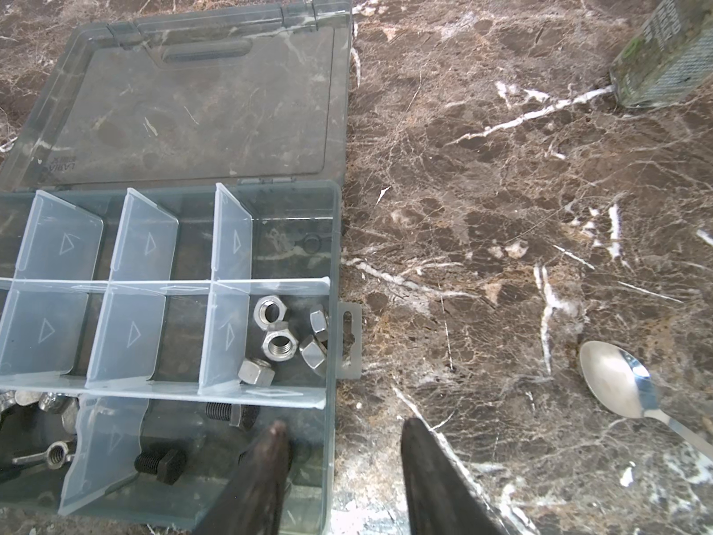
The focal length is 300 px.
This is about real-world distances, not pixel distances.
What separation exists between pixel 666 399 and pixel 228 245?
30.2 cm

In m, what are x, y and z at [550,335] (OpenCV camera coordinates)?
(0.135, 0.044, 0.216)

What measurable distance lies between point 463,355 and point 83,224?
319mm

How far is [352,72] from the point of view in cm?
28.1

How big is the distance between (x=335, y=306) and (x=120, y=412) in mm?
163

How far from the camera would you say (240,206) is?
0.224 m

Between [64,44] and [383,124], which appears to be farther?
[64,44]

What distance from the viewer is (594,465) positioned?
19.6 cm

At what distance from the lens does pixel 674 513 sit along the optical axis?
0.188 m

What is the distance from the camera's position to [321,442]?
0.690 ft

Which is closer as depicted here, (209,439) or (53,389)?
(53,389)

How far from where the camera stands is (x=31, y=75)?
318mm

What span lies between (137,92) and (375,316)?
12.63 inches

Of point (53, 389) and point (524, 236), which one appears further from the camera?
point (524, 236)

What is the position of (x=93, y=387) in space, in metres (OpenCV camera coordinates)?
(-0.160, 0.068, 0.177)

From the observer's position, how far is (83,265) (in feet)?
0.797

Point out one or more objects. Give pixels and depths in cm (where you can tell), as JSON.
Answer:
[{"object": "spoon", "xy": [616, 379], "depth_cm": 19.4}, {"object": "grey organizer box", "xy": [332, 259]}]

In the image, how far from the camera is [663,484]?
0.628ft
